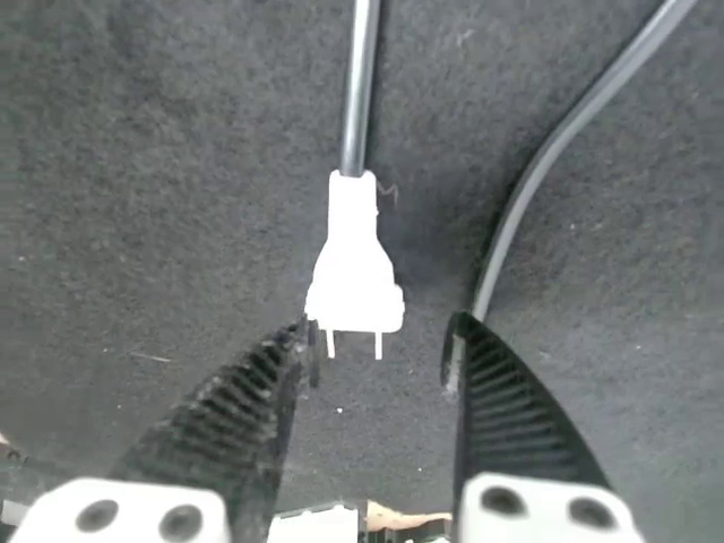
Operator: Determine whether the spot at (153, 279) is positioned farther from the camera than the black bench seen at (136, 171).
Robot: yes
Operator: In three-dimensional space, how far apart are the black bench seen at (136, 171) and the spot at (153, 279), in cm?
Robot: 3.2 cm
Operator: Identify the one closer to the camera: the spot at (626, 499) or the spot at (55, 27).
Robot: the spot at (55, 27)
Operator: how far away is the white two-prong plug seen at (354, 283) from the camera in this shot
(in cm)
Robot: 11.2 cm
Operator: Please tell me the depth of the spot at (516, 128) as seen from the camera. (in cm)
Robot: 10.2 cm
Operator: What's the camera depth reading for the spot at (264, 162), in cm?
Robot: 10.8 cm
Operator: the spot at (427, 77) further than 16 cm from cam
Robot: no
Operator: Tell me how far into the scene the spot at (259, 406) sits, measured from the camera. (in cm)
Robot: 9.7 cm
